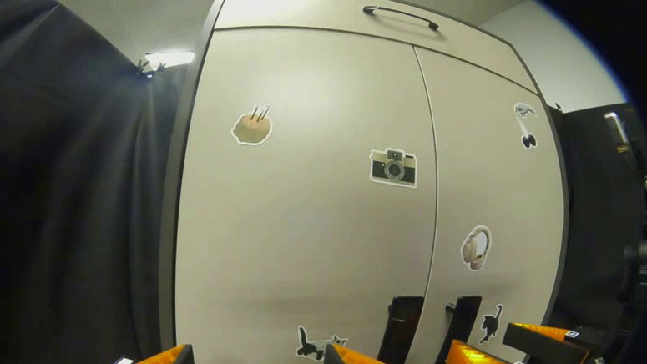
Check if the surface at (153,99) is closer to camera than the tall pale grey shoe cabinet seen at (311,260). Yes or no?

No

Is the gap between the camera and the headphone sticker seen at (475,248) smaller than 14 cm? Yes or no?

No

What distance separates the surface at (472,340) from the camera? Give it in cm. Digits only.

23.2

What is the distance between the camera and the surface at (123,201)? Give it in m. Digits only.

0.648

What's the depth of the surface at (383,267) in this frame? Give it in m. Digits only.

0.237

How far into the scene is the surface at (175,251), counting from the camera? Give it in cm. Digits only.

20.9

